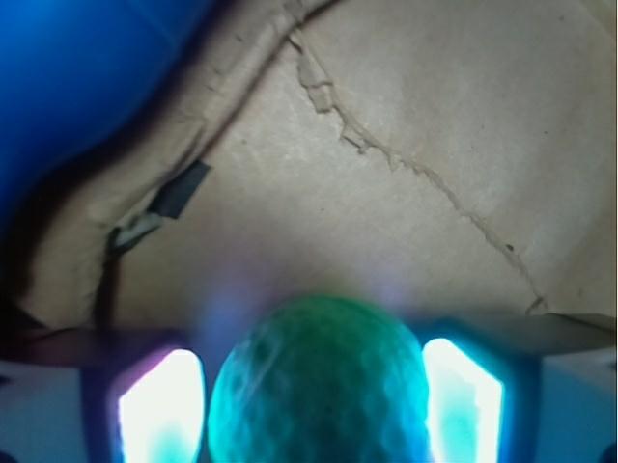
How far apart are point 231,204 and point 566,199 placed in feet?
0.25

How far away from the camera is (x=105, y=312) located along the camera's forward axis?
69 millimetres

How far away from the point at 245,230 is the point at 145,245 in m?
0.02

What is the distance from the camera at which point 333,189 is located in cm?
6.8

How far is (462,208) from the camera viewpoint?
6.8 cm

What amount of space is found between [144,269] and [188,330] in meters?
0.02

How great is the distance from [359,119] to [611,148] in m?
0.06

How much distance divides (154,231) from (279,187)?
28 mm

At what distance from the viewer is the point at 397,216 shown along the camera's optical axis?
0.07m

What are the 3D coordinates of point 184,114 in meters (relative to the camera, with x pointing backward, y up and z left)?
(-0.063, 0.024, 0.022)

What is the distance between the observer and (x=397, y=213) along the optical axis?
6.8 cm

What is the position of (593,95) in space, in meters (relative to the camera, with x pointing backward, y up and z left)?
(-0.065, 0.033, -0.070)

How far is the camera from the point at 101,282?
6.8 cm

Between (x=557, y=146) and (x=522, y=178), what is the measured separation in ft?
0.04

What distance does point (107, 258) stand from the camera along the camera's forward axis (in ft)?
0.22

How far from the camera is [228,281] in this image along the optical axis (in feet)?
0.23

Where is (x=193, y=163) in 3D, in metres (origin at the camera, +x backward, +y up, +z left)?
(-0.065, 0.015, 0.021)

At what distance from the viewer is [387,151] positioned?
6.7 cm
